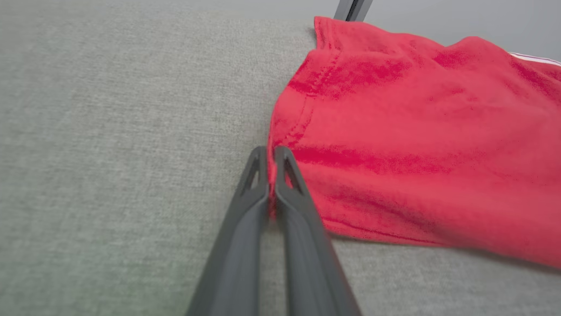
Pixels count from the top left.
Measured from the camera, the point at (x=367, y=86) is 17 cm away.
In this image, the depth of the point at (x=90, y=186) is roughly 11 cm.
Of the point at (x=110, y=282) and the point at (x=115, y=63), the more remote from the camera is the point at (x=115, y=63).
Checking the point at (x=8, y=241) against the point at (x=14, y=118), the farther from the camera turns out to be the point at (x=14, y=118).
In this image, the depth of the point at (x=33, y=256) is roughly 9 cm.
